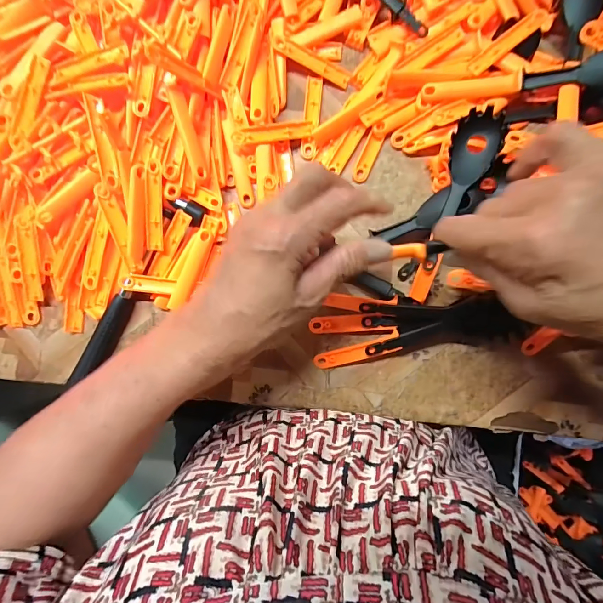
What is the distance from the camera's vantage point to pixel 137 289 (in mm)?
313

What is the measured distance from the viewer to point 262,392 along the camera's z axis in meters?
0.317

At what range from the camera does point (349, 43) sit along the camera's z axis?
32.7 centimetres

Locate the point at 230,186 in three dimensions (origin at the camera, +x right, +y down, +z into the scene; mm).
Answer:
(-64, -105, 325)

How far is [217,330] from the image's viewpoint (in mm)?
206

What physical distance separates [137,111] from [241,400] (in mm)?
257

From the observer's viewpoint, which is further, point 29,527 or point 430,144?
point 430,144

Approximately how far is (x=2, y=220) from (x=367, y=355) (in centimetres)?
33.9

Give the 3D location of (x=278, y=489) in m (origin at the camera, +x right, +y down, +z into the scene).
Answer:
(-0.014, 0.119, 0.226)

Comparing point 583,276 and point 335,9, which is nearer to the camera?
point 583,276

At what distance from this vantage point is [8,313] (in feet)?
1.074

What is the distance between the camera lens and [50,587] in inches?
8.14

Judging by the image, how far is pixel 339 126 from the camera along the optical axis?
0.319 meters

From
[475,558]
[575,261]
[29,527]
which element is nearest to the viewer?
[575,261]

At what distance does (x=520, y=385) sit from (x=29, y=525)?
372mm

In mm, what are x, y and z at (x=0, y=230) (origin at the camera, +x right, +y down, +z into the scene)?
(-265, -63, 314)

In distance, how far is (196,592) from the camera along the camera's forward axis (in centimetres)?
16.7

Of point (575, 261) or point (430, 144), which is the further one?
point (430, 144)

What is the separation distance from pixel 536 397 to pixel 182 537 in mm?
298

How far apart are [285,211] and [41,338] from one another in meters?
0.276

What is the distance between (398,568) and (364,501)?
0.145 feet

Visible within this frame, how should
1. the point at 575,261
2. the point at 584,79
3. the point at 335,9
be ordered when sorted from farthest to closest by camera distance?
the point at 335,9, the point at 584,79, the point at 575,261

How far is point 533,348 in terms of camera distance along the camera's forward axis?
1.011 ft
